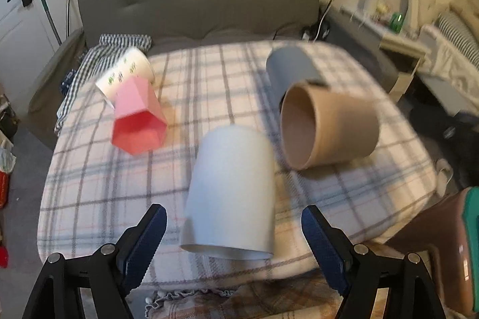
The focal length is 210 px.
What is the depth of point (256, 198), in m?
0.122
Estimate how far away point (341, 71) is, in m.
0.341
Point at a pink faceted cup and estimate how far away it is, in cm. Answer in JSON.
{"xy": [138, 120], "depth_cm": 20.3}
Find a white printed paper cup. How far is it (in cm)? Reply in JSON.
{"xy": [125, 75], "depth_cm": 25.4}
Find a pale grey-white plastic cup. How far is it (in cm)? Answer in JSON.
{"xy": [230, 191], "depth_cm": 12.1}
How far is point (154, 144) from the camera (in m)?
0.236
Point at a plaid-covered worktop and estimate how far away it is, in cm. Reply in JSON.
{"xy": [325, 201], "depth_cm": 19.8}
